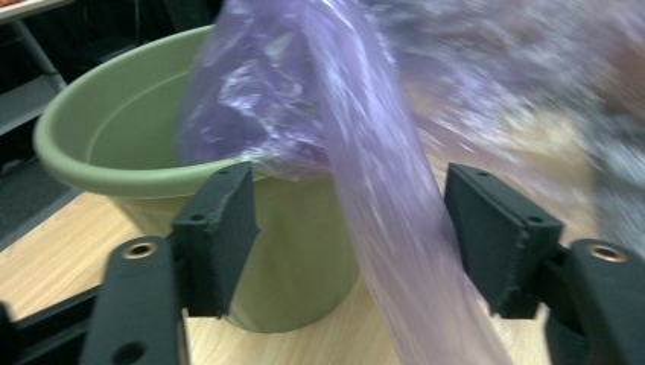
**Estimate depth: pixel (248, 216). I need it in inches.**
4.0 inches

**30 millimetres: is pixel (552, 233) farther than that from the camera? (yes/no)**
yes

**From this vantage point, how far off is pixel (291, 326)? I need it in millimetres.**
271 millimetres

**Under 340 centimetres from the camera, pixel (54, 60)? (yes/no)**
yes

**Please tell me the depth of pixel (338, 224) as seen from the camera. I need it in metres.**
0.216 metres

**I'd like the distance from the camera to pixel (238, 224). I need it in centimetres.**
8.9 centimetres

